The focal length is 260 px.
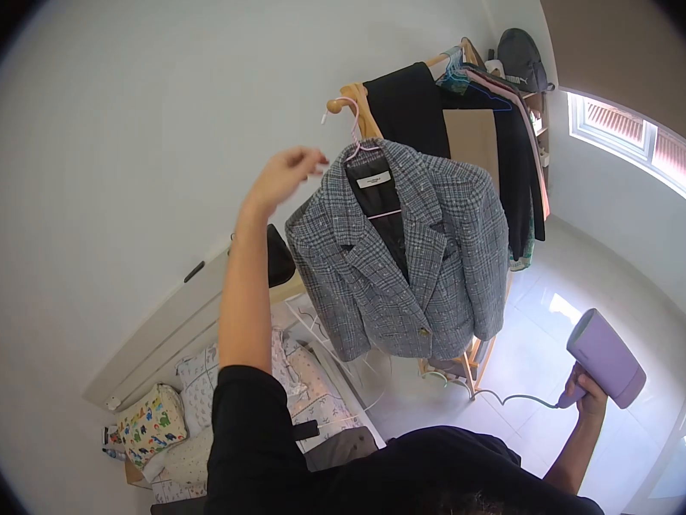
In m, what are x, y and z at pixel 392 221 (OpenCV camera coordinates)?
(0.091, -0.067, 0.481)

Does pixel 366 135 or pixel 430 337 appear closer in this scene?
pixel 366 135

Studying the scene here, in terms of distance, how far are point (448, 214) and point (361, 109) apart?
0.231 m

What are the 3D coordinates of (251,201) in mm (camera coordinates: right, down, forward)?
(-140, -86, 379)

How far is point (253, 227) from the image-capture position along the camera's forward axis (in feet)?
1.229

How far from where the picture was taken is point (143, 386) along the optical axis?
104.8cm

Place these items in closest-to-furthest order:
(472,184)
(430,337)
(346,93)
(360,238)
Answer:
(346,93) → (472,184) → (360,238) → (430,337)

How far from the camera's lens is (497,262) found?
0.509 m

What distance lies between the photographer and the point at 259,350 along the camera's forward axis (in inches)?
13.36

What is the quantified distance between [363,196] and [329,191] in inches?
2.36

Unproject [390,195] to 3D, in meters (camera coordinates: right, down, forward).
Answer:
(0.083, -0.110, 0.450)

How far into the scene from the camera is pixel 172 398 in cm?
108.9

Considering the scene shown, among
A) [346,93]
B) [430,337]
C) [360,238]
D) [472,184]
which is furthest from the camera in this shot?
[430,337]

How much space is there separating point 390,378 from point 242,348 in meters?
1.395

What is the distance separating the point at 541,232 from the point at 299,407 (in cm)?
131.0

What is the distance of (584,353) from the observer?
0.737 ft

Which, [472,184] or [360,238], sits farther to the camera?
[360,238]

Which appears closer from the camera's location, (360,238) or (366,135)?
(366,135)

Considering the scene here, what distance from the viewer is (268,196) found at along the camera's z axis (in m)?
0.383

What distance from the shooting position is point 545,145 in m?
1.313

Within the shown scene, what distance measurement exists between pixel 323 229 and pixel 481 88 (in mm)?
707

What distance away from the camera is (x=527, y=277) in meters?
1.685

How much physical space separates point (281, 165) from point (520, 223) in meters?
0.927
